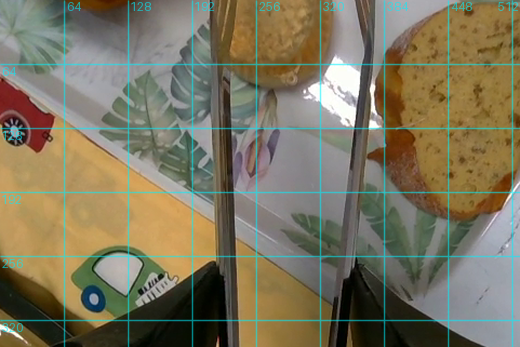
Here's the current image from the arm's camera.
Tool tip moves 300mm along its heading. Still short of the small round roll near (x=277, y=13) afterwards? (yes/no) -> no
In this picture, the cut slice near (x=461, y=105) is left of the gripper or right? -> right
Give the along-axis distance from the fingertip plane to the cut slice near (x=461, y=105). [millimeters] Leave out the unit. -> 95
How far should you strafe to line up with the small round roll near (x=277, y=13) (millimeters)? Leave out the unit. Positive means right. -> -7
